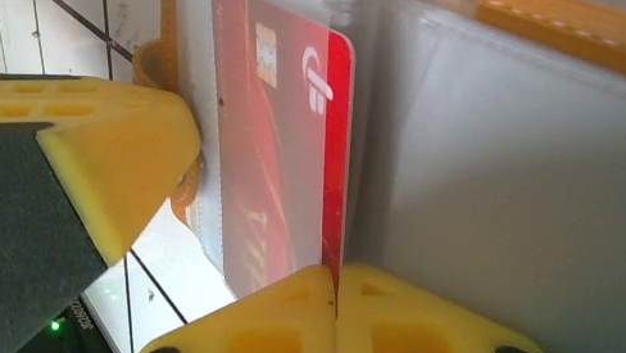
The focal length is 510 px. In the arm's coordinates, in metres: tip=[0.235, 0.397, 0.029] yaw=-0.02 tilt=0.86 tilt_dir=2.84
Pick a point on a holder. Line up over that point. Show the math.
Holder: pixel (581, 31)
Spot straight below the gripper: (383, 267)
Error right in the image: about 0.034 m
Error up in the image: about 0.049 m
Image right, in the arm's axes = (cos(yaw), sin(yaw)) = (cos(-0.02), sin(-0.02)) = (1.000, -0.020)
Image up, in the arm's axes = (-sin(yaw), cos(yaw)) = (0.020, 1.000)
Move = error right * image right + error up * image up = 0.034 * (1.000, -0.020) + 0.049 * (0.020, 1.000) = (0.035, 0.048) m
New position = tip + move = (0.235, 0.397) + (0.035, 0.048) = (0.270, 0.445) m
Distance to move = sqrt(0.035^2 + 0.048^2) = 0.059 m
Lined up before moving (within 0.02 m)? 0.059 >= 0.02, so no
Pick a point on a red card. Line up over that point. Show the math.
Red card: pixel (280, 140)
Spot straight below the gripper: (383, 267)
Error right in the image: about -0.017 m
Error up in the image: about 0.025 m
Image right, in the arm's axes = (cos(yaw), sin(yaw)) = (cos(-0.02), sin(-0.02)) = (1.000, -0.020)
Image up, in the arm's axes = (-sin(yaw), cos(yaw)) = (0.020, 1.000)
Move = error right * image right + error up * image up = -0.017 * (1.000, -0.020) + 0.025 * (0.020, 1.000) = (-0.017, 0.025) m
New position = tip + move = (0.235, 0.397) + (-0.017, 0.025) = (0.218, 0.422) m
Distance to move = sqrt((-0.017)^2 + 0.025^2) = 0.030 m
Lined up before moving (within 0.02 m)? 0.030 >= 0.02, so no
